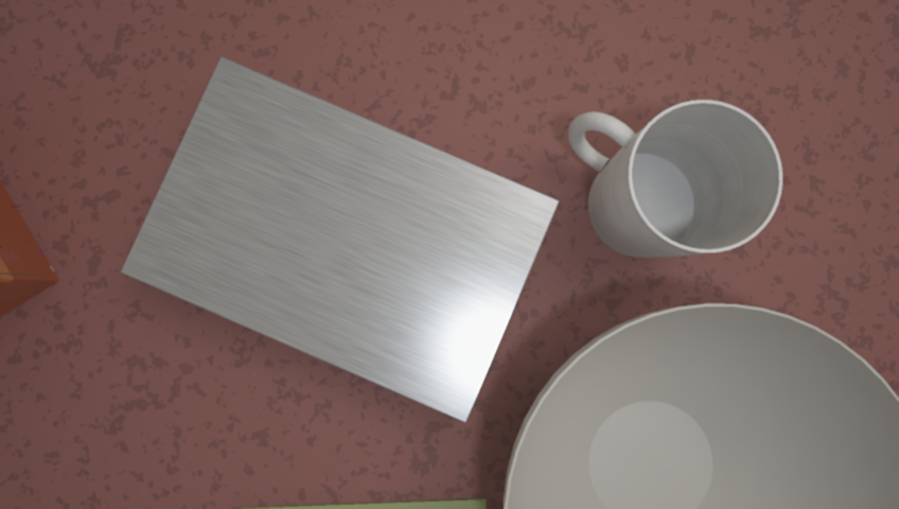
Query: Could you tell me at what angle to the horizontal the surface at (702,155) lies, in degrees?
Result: About 87°.
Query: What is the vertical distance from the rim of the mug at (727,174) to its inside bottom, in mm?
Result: About 99 mm.
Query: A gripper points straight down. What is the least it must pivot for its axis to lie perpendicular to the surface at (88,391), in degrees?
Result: About 0°.
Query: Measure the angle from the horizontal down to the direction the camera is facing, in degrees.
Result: About 86°.
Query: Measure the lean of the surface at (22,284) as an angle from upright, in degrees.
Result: About 0°.
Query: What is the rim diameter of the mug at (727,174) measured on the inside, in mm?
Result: About 76 mm.
